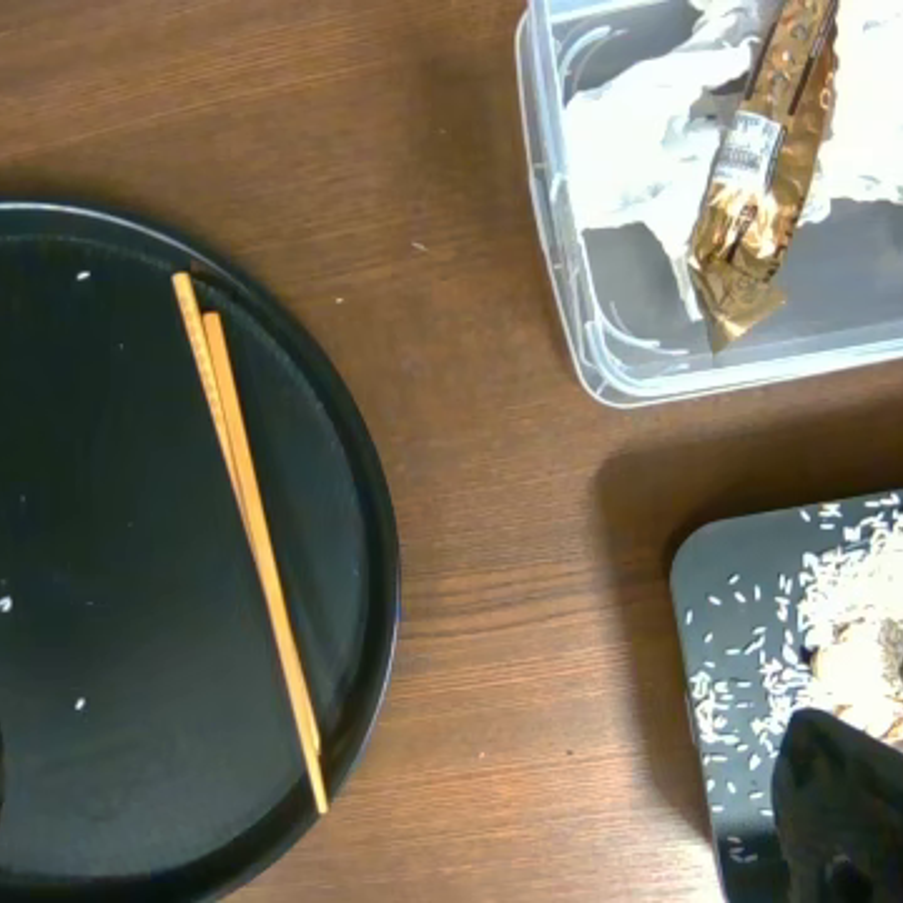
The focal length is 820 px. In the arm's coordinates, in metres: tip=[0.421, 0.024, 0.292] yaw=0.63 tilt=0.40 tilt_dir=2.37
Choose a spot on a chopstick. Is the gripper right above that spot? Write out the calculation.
Chopstick: pixel (204, 329)
Spot straight below the gripper: (430, 501)
Offset right in the picture ≈ -0.108 m
Offset up in the picture ≈ 0.081 m
Picture right, in the arm's axes = (cos(yaw), sin(yaw)) = (cos(0.63), sin(0.63)) = (0.808, 0.589)
Picture up, in the arm's axes = (-sin(yaw), cos(yaw)) = (-0.589, 0.808)
Move = offset right × picture right + offset up × picture up = -0.108 × (0.808, 0.589) + 0.081 × (-0.589, 0.808) = (-0.135, 0.002) m
New position = tip + move = (0.421, 0.024) + (-0.135, 0.002) = (0.286, 0.026) m
Distance to move = √((-0.135)² + 0.002²) = 0.135 m
Lined up (within 0.02 m)? 0.135 ≥ 0.02, so no
